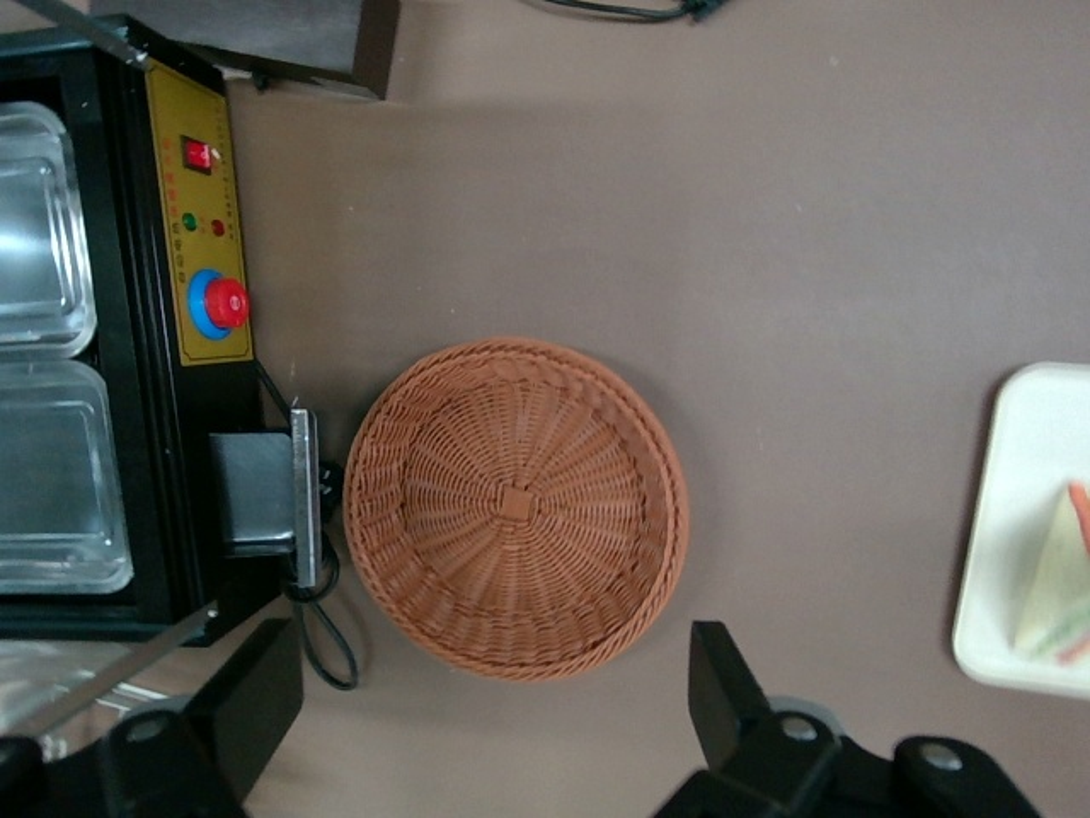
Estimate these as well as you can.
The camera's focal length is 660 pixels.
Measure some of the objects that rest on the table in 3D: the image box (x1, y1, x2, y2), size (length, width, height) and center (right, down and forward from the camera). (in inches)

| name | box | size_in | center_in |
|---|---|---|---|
| brown wicker basket | [344, 337, 688, 680] | [11.2, 11.0, 2.3] | [-1.0, 3.3, 22.5] |

